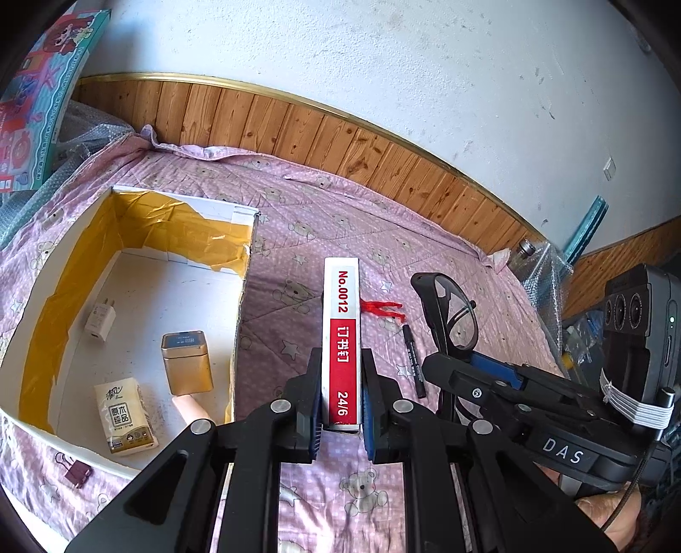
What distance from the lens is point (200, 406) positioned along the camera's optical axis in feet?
0.683

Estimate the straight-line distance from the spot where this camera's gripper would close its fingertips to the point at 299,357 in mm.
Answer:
214

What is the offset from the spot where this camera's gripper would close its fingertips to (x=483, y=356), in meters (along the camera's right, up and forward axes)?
(0.104, -0.014, 0.034)

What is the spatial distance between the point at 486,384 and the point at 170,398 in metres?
0.293

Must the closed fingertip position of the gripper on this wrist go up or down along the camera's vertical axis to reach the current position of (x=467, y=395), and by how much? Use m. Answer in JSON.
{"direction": "down", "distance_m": 0.022}

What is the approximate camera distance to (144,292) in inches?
11.38

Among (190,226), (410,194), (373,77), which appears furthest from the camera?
(410,194)

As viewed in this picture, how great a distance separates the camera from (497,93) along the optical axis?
0.475 m

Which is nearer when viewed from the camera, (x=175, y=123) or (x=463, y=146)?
(x=175, y=123)

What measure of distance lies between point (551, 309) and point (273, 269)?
1034mm

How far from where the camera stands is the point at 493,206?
74.2 centimetres

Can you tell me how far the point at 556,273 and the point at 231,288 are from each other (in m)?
1.142

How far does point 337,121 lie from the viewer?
559mm

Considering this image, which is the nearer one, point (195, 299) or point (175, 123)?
point (195, 299)

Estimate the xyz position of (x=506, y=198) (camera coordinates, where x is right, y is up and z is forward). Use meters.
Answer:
(0.567, 0.310, 0.725)

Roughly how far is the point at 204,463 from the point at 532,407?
12.5cm

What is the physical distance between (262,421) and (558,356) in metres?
1.005

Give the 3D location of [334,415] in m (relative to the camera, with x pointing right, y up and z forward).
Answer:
(-0.002, -0.047, 0.089)

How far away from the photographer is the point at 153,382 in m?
0.225

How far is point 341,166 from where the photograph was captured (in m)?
0.651

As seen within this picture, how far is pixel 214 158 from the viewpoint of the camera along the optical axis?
55.1cm

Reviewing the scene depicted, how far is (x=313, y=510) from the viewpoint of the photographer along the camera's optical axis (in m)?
0.201

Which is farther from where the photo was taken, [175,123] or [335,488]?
[175,123]

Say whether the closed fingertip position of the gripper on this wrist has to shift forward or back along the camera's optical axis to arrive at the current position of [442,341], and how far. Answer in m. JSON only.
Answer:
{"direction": "forward", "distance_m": 0.035}

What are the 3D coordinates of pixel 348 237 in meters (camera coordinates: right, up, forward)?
(0.019, 0.117, 0.589)

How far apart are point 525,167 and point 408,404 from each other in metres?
0.919

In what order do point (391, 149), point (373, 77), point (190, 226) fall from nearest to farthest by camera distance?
1. point (190, 226)
2. point (373, 77)
3. point (391, 149)
